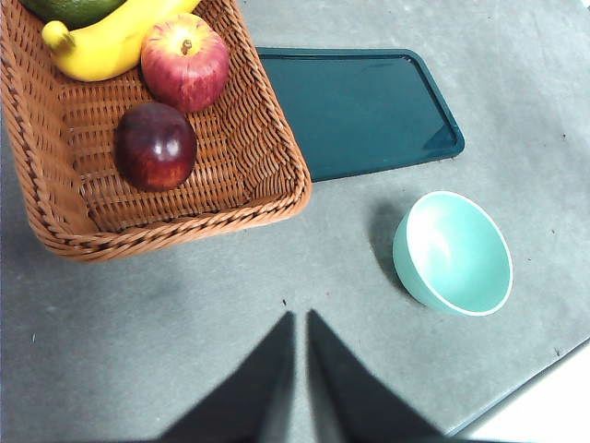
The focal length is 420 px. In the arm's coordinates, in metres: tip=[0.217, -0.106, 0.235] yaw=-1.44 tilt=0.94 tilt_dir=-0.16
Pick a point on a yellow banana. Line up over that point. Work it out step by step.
Yellow banana: at (111, 41)
Where the gripper would land: (197, 408)
Error right in the picture ≈ -0.106 m
Error up in the picture ≈ 0.250 m
Picture right, in the arm's axes = (cos(yaw), sin(yaw)) = (cos(-1.44), sin(-1.44)) = (0.130, -0.991)
Picture up, in the arm's axes = (-sin(yaw), cos(yaw)) = (0.991, 0.130)
Move = error right * picture right + error up * picture up = -0.106 * (0.130, -0.991) + 0.250 * (0.991, 0.130) = (0.234, 0.138) m
Target = tip + move = (0.217, -0.106) + (0.234, 0.138) = (0.451, 0.032) m
Distance to move = sqrt(0.234^2 + 0.138^2) = 0.272 m
Lined up before the move (within 0.02 m)? 0.272 >= 0.02, so no
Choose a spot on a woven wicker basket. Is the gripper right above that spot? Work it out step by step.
Woven wicker basket: at (267, 157)
Where the gripper would land: (197, 408)
Error right in the picture ≈ 0.029 m
Error up in the picture ≈ 0.192 m
Picture right, in the arm's axes = (cos(yaw), sin(yaw)) = (cos(-1.44), sin(-1.44)) = (0.130, -0.991)
Picture up, in the arm's axes = (-sin(yaw), cos(yaw)) = (0.991, 0.130)
Move = error right * picture right + error up * picture up = 0.029 * (0.130, -0.991) + 0.192 * (0.991, 0.130) = (0.194, -0.004) m
Target = tip + move = (0.217, -0.106) + (0.194, -0.004) = (0.411, -0.110) m
Distance to move = sqrt(0.194^2 + (-0.004)^2) = 0.194 m
Lined up (within 0.02 m)? 0.194 >= 0.02, so no
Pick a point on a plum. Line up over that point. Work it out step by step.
Plum: at (156, 146)
Where the gripper would land: (197, 408)
Error right in the picture ≈ -0.058 m
Error up in the picture ≈ 0.157 m
Picture right, in the arm's axes = (cos(yaw), sin(yaw)) = (cos(-1.44), sin(-1.44)) = (0.130, -0.991)
Picture up, in the arm's axes = (-sin(yaw), cos(yaw)) = (0.991, 0.130)
Move = error right * picture right + error up * picture up = -0.058 * (0.130, -0.991) + 0.157 * (0.991, 0.130) = (0.148, 0.078) m
Target = tip + move = (0.217, -0.106) + (0.148, 0.078) = (0.365, -0.028) m
Distance to move = sqrt(0.148^2 + 0.078^2) = 0.167 m
Lined up before the move (within 0.02 m)? 0.167 >= 0.02, so no
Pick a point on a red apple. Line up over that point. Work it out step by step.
Red apple: at (184, 61)
Where the gripper would land: (197, 408)
Error right in the picture ≈ -0.050 m
Error up in the picture ≈ 0.235 m
Picture right, in the arm's axes = (cos(yaw), sin(yaw)) = (cos(-1.44), sin(-1.44)) = (0.130, -0.991)
Picture up, in the arm's axes = (-sin(yaw), cos(yaw)) = (0.991, 0.130)
Move = error right * picture right + error up * picture up = -0.050 * (0.130, -0.991) + 0.235 * (0.991, 0.130) = (0.226, 0.080) m
Target = tip + move = (0.217, -0.106) + (0.226, 0.080) = (0.443, -0.026) m
Distance to move = sqrt(0.226^2 + 0.080^2) = 0.240 m
Lined up before the move (within 0.02 m)? 0.240 >= 0.02, so no
